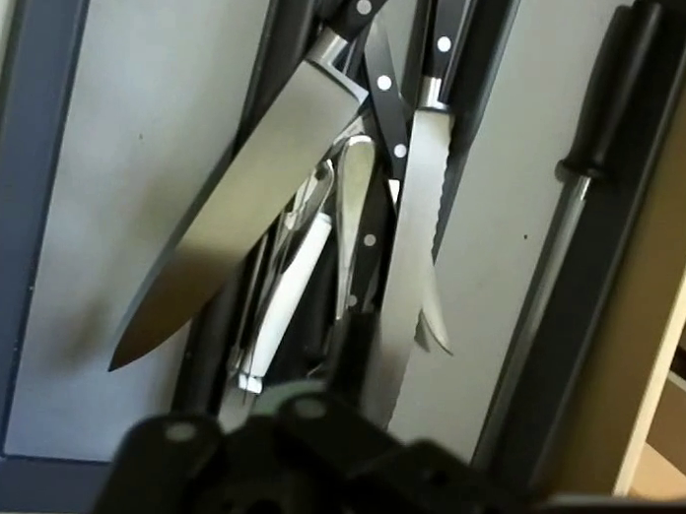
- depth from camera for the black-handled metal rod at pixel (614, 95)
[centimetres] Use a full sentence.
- In this image, the depth of the black-handled metal rod at pixel (614, 95) is roughly 42.8 cm.
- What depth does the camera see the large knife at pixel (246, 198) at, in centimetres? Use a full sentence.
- The large knife at pixel (246, 198) is at a depth of 40.5 cm.
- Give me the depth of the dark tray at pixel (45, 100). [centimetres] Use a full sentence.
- The depth of the dark tray at pixel (45, 100) is 37.9 cm.
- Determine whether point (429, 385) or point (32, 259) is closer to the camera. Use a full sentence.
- Comparing how far point (429, 385) and point (32, 259) are from the camera, the nearer is point (32, 259).
